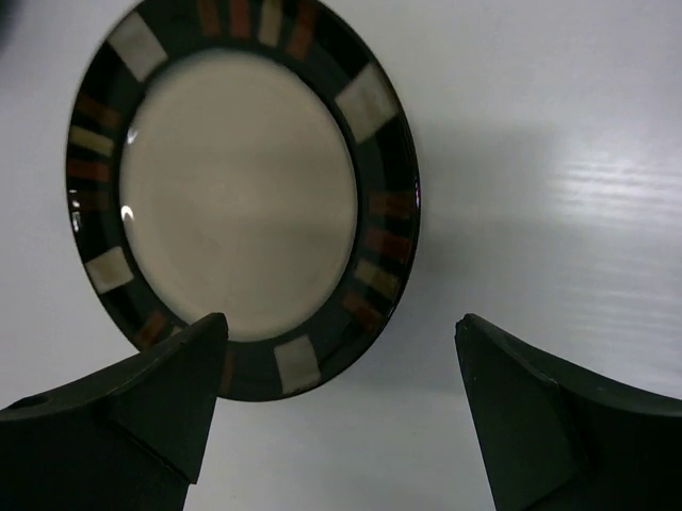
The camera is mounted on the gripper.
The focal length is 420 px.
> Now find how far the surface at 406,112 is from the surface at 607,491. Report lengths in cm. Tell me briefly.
Roughly 17.3 cm.
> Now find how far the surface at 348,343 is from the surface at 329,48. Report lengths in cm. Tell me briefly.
Roughly 14.0 cm.
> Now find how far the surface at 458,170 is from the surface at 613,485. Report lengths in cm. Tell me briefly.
Roughly 15.3 cm.
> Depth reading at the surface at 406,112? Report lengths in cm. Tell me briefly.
The surface at 406,112 sits about 20.0 cm away.
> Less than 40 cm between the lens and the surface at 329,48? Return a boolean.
True
